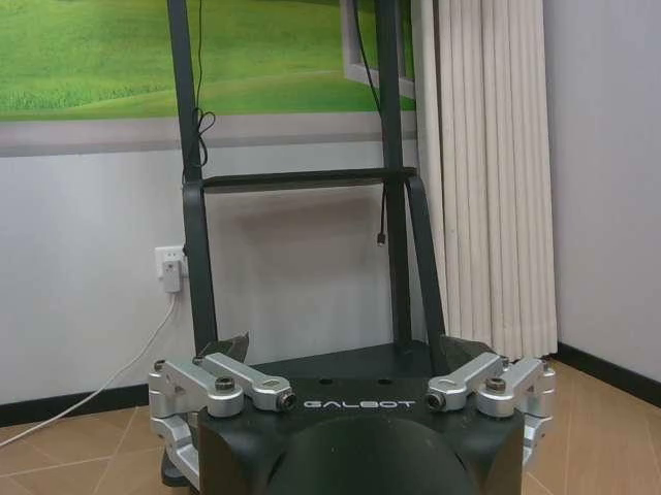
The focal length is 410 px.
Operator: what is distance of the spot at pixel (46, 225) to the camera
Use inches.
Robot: 40.6in, roughly.
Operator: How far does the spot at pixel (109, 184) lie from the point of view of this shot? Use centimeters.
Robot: 105.2cm, roughly.
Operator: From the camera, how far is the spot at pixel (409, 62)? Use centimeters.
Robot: About 117.8cm.
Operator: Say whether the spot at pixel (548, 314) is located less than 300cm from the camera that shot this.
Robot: yes
